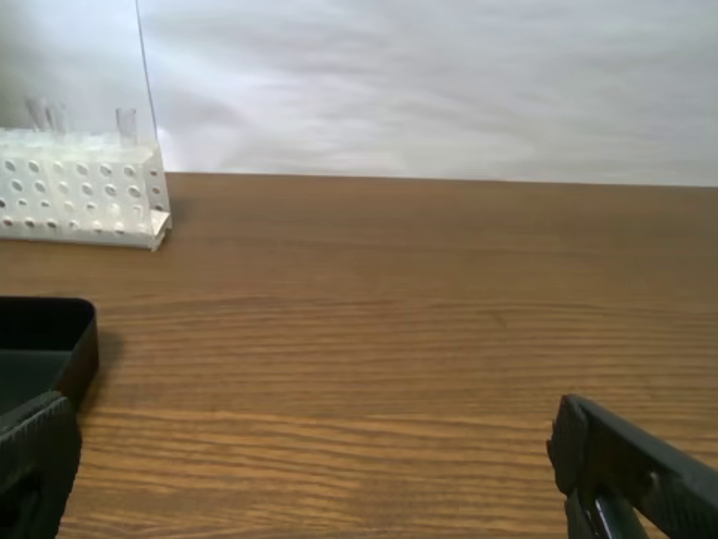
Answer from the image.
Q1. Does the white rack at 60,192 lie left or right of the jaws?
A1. Left.

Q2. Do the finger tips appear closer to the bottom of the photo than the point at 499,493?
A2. No.

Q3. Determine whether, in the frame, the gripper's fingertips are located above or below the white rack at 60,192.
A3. Below.

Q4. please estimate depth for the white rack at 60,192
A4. Roughly 44.7 centimetres.

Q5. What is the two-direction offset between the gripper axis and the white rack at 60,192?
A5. Left by 23.8 centimetres, then down by 7.2 centimetres.

